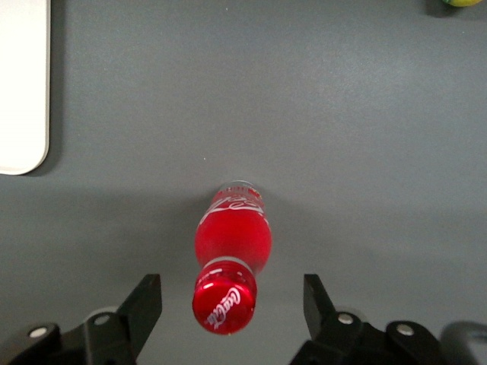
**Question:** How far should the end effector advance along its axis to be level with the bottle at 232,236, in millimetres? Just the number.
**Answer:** 13

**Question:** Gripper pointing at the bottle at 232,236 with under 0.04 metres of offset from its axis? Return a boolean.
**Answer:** True

